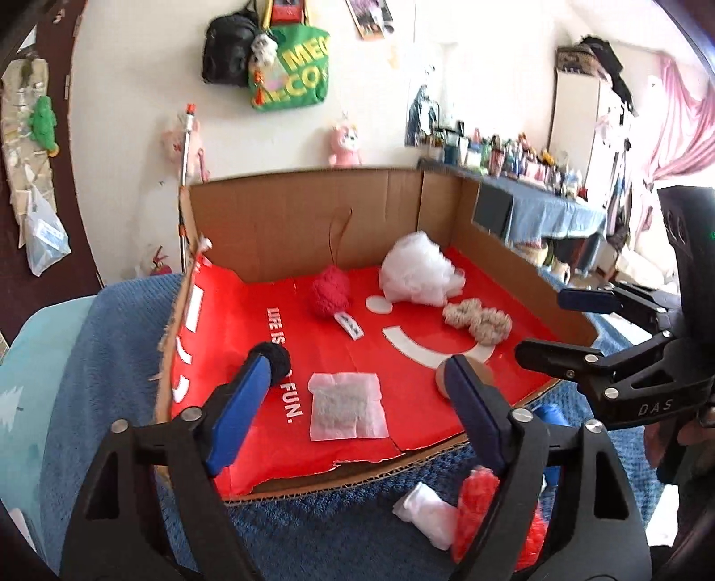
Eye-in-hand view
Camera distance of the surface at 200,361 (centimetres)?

19.6

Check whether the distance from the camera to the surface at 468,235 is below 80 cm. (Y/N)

Y

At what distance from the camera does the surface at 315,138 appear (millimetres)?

1136

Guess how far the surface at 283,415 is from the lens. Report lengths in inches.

7.6

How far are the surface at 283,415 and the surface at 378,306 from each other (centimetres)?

16.4

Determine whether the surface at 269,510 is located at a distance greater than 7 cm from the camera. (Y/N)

Y

